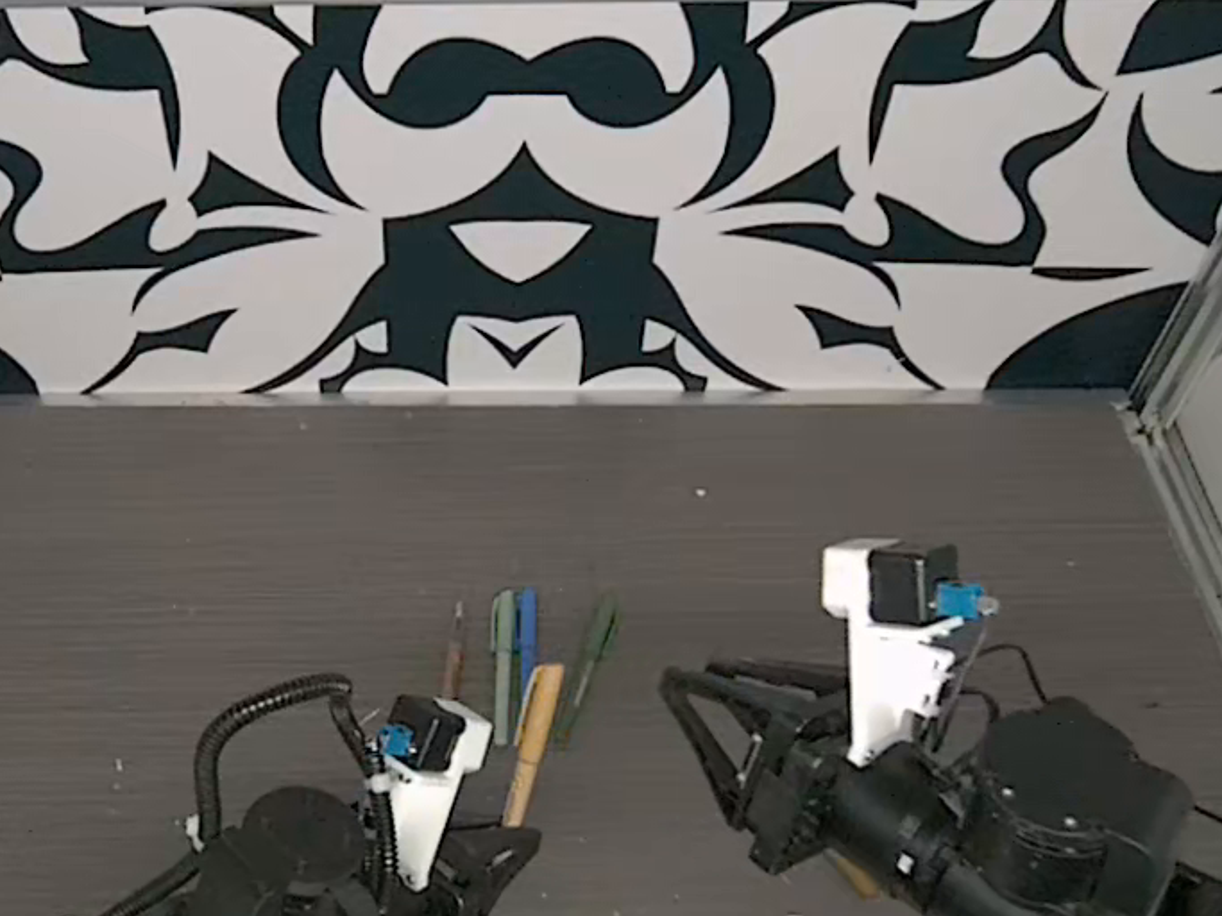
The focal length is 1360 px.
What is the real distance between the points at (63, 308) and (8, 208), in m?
0.112
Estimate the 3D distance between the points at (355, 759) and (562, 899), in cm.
32.5
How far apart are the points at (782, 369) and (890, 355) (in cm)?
9.9
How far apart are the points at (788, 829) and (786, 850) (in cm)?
1.5
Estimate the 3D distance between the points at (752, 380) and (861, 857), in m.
0.797
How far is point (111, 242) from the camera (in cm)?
115.9
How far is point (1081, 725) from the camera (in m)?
0.487
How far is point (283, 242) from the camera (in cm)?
116.4
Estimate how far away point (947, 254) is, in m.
1.210
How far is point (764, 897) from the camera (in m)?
0.939
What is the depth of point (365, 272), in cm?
118.5
